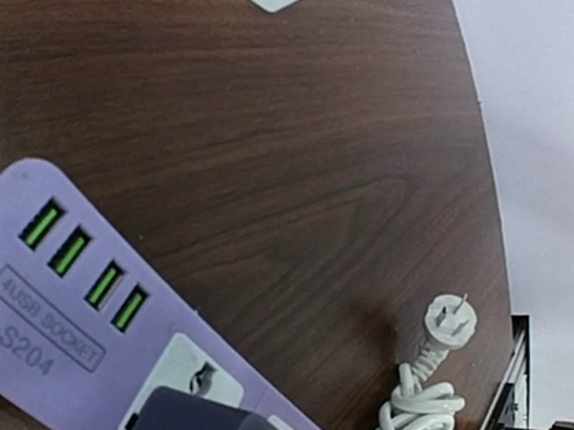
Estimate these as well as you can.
1. Need depth of pixel (570, 25) from the camera. A rough figure will do. Use a full sentence.
The estimated depth of pixel (570, 25) from the camera is 18 in.
2. Which is nearer to the camera, would you say: pixel (493, 166) or pixel (330, 2)? Use a full sentence.
Pixel (493, 166) and pixel (330, 2) differ in depth, and the closer of them is pixel (330, 2).
3. Which is farther from the spot the photo was taken from, pixel (135, 92) or pixel (17, 158)? Use a full sentence.
As for pixel (135, 92) and pixel (17, 158), the farther away is pixel (135, 92).
